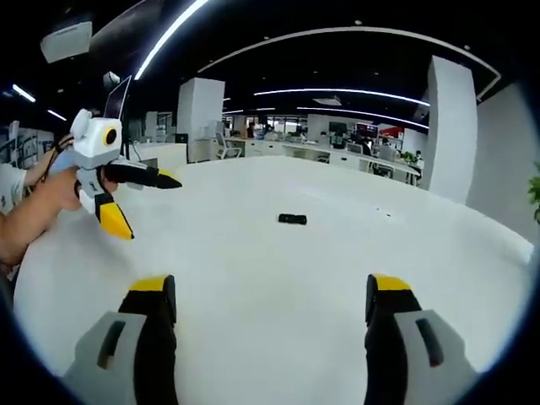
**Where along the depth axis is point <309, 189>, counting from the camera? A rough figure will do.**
Depth: 44cm.

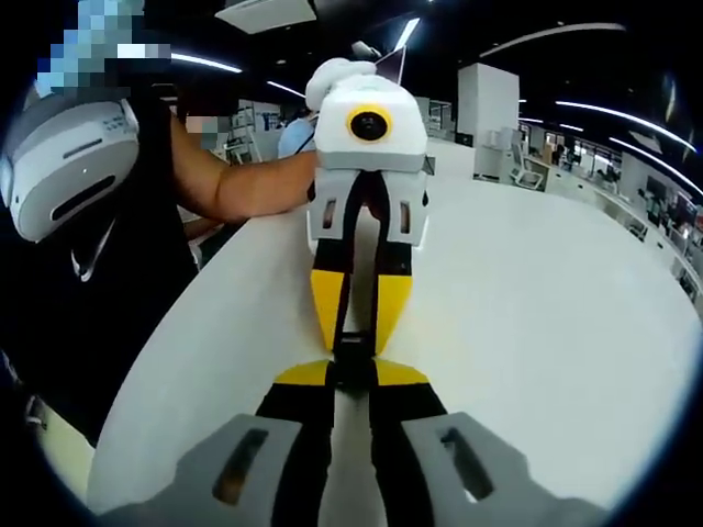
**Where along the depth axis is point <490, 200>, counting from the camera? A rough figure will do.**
Depth: 41cm.

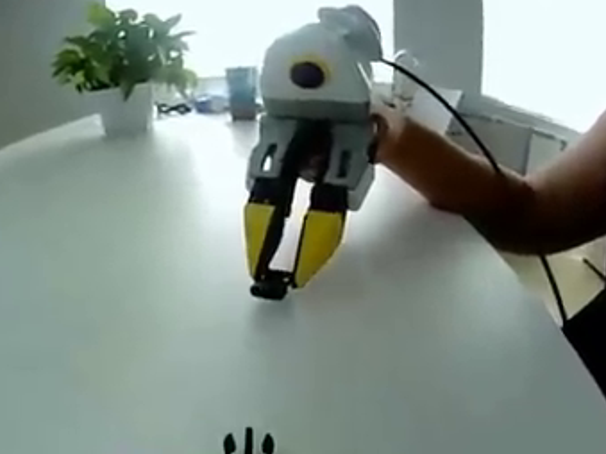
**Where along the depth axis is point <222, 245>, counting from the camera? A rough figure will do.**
Depth: 29cm.

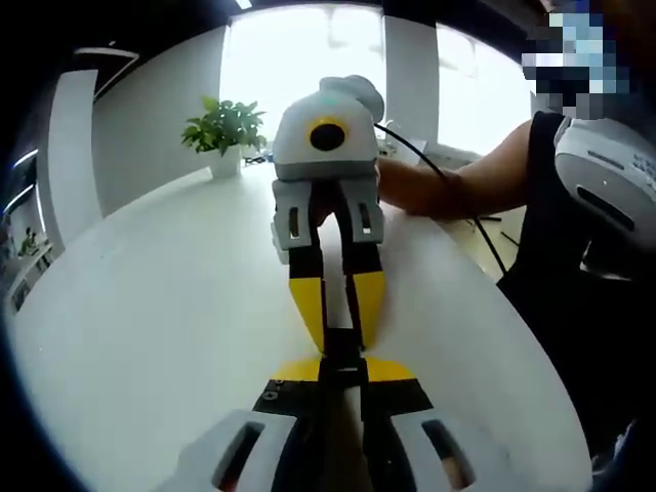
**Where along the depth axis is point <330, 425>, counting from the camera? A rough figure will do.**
Depth: 9cm.

